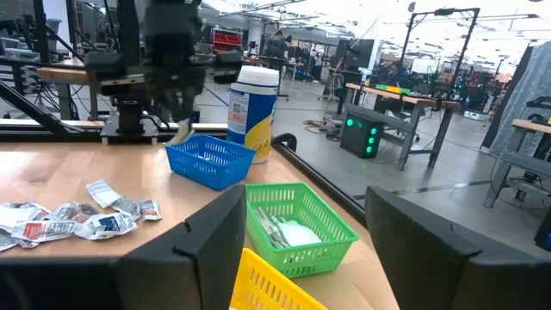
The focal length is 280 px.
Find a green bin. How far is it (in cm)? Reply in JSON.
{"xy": [289, 201], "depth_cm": 45.4}
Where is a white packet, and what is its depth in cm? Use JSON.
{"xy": [148, 205], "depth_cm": 44.6}
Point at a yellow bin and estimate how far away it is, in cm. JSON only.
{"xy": [264, 291], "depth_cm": 26.7}
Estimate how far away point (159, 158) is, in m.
0.626
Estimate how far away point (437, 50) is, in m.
3.981
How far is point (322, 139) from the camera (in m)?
3.518
